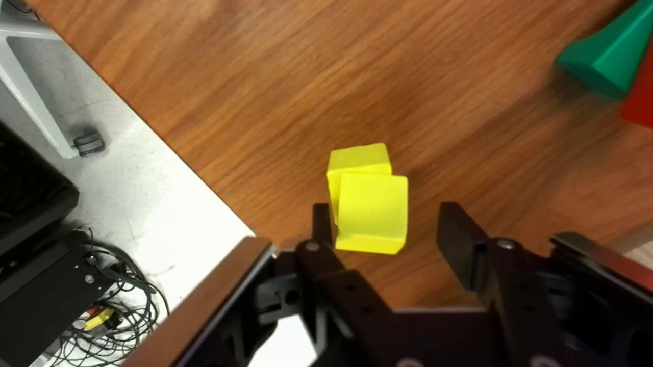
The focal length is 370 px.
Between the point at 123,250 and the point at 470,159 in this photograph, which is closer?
the point at 470,159

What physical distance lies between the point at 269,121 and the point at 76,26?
104 millimetres

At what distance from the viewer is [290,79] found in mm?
187

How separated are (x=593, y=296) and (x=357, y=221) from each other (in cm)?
8.5

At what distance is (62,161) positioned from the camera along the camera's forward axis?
1028 mm

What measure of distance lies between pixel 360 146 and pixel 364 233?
53mm

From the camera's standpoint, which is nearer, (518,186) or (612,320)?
(612,320)

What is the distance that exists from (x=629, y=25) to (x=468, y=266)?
109 mm

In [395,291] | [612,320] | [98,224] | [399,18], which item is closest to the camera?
[612,320]

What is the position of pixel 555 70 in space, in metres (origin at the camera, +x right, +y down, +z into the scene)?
(0.107, -0.054, 0.176)

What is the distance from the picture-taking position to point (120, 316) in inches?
45.41

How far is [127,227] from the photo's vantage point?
42.93 inches

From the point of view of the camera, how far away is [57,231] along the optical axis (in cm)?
108.3

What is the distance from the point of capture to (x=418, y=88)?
0.605ft

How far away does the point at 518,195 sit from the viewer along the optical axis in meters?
0.201

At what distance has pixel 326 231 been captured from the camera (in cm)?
13.7

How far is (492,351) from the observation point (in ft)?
0.273

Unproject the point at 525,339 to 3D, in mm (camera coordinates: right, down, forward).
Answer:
(40, 31, 75)

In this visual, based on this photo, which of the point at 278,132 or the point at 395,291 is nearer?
the point at 278,132

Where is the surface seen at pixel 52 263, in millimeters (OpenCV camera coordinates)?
(-741, 214, 1011)

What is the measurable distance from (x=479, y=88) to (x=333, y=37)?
0.075m

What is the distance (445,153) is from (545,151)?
50 mm

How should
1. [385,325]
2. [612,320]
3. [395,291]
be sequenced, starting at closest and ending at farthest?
[385,325]
[612,320]
[395,291]
